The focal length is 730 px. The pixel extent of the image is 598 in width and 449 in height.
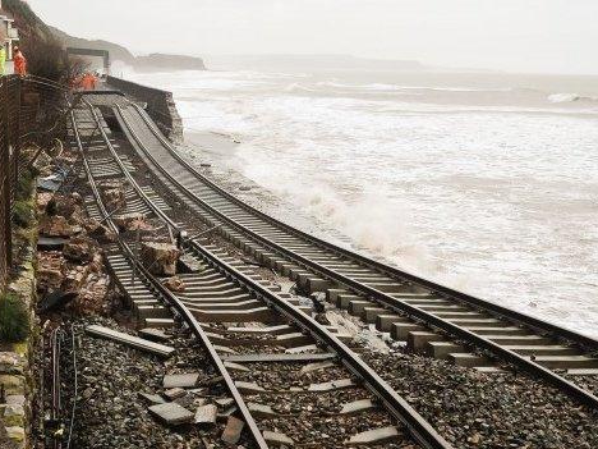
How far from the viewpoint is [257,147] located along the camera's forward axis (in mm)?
39079

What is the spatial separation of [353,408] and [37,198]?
931 centimetres

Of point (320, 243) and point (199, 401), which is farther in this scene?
point (320, 243)

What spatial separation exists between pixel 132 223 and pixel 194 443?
9.58 metres

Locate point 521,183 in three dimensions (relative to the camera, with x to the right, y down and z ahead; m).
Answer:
(9.29, -1.70, 30.31)

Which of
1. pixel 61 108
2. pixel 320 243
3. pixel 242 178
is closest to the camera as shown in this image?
pixel 320 243

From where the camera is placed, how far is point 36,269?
9.95 meters

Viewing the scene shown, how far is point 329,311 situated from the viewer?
11.2m

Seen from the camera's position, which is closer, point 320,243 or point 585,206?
point 320,243

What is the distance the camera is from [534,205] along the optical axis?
83.5 feet

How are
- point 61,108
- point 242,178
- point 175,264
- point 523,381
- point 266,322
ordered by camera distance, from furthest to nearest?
point 242,178
point 61,108
point 175,264
point 266,322
point 523,381

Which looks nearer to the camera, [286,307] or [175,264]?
[286,307]

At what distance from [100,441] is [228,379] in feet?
5.30

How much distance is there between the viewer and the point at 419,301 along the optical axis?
11409mm

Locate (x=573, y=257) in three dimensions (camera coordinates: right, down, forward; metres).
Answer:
(6.91, 0.84, 18.33)

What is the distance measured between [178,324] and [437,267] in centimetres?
871

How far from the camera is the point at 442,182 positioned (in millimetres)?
29647

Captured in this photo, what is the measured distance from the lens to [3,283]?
758 centimetres

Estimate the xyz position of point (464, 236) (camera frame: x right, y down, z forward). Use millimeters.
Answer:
(4579, 318, 20140)

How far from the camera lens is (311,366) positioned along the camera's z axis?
27.7ft

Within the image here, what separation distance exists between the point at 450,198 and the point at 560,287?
10.5m

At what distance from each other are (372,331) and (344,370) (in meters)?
2.31

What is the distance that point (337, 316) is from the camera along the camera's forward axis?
11.0 metres
